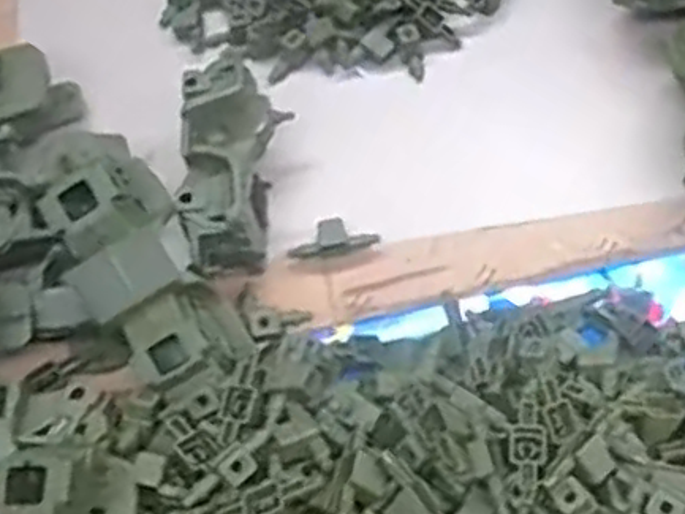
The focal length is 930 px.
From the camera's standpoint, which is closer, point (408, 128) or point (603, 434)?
point (603, 434)

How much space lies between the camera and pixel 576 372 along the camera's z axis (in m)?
0.581

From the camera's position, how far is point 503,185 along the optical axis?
0.921 metres

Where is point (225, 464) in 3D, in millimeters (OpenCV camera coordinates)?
(-68, 122, 546)

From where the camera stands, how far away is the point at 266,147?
0.777m

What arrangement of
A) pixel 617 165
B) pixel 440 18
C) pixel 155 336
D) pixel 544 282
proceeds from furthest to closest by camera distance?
pixel 617 165 → pixel 440 18 → pixel 544 282 → pixel 155 336

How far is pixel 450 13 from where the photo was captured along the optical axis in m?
0.827

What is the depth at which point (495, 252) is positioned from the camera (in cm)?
69.8

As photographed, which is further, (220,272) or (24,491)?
(220,272)

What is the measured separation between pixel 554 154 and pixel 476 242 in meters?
0.271

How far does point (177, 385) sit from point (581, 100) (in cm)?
53.1

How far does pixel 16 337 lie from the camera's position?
2.065ft

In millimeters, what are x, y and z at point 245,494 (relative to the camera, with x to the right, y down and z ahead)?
(-55, 137, 535)

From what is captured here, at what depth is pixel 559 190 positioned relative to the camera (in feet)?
3.103

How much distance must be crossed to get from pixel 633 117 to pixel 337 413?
539mm

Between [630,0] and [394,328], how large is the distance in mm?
366

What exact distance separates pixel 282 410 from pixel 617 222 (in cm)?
29.8

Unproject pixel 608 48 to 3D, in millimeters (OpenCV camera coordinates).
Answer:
(265, -209, 915)

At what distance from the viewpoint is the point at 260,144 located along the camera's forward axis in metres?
0.747

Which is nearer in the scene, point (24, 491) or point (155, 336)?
point (24, 491)

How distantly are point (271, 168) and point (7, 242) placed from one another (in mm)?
212

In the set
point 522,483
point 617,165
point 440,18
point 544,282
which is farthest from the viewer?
point 617,165

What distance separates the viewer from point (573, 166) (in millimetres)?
944
